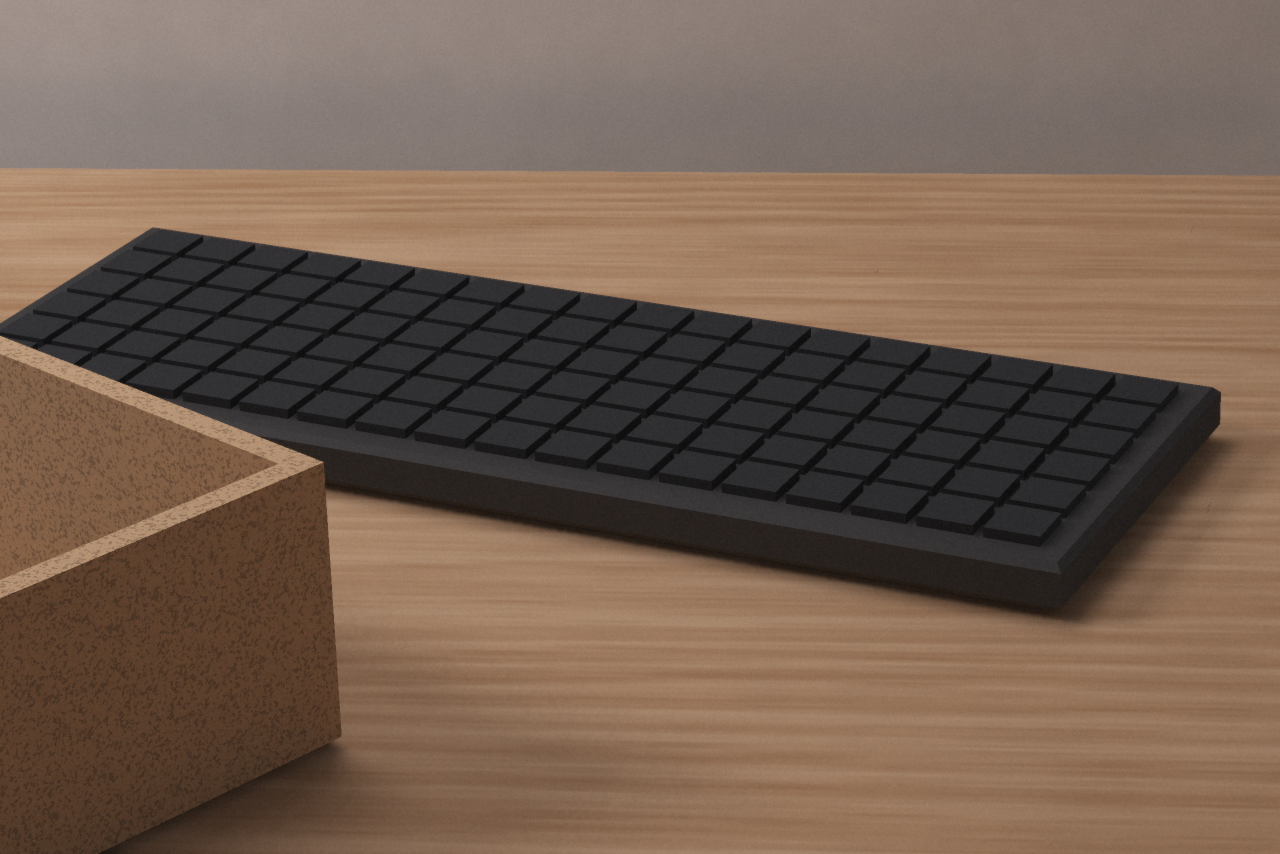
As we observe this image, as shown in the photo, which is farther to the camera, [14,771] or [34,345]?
[34,345]

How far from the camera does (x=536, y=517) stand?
1166 millimetres

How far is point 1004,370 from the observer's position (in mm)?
1211

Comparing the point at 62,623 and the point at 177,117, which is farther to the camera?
the point at 177,117

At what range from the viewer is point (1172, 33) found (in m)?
1.448

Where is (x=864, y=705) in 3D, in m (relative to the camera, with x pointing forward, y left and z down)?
(1.065, -0.057, 0.070)

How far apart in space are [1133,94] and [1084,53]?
0.074 ft

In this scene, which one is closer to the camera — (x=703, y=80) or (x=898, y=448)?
(x=898, y=448)

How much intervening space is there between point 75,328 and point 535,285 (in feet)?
0.461

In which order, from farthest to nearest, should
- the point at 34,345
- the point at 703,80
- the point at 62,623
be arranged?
the point at 703,80, the point at 34,345, the point at 62,623

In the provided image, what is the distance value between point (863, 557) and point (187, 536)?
0.688 feet

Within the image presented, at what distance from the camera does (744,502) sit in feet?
3.740

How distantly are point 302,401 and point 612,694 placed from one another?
0.177 metres

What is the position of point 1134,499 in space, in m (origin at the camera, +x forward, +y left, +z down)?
(1.145, -0.134, 0.020)

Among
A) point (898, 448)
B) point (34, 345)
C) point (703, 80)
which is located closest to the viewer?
point (898, 448)

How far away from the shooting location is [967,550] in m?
1.109

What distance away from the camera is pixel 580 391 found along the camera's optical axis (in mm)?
1206

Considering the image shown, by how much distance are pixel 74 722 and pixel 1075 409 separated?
33.1cm

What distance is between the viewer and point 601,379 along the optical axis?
3.982ft

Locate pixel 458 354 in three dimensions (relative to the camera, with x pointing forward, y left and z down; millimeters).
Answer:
(1238, 53, -21)

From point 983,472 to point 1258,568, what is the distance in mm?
78

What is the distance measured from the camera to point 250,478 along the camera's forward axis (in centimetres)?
101.5

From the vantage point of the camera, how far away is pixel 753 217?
1386mm
